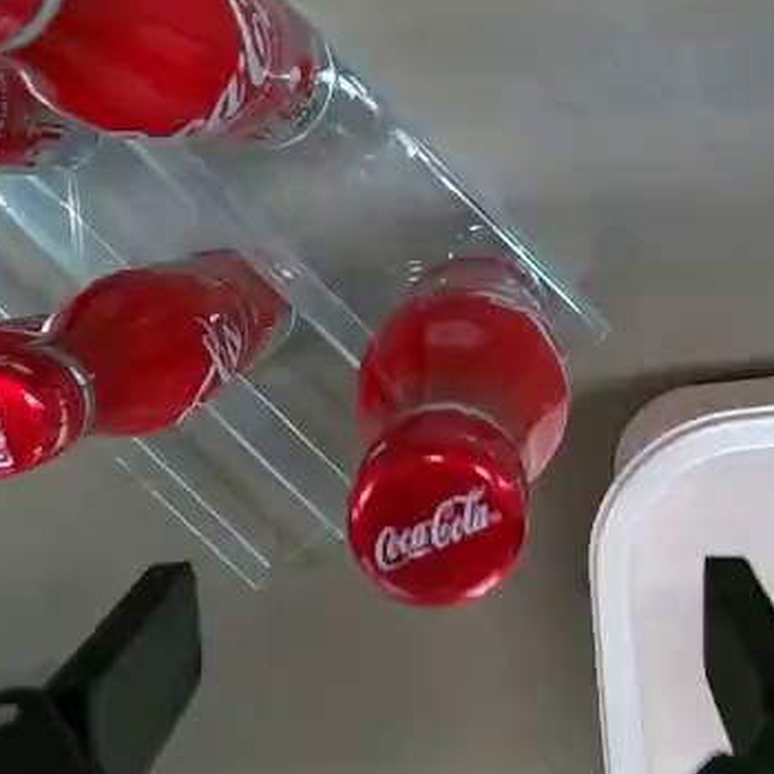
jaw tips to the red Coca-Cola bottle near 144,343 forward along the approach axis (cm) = 9.4
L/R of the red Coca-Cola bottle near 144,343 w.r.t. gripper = left
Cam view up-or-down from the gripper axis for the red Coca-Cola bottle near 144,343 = up
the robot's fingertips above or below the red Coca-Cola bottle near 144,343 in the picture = below
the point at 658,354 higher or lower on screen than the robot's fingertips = higher
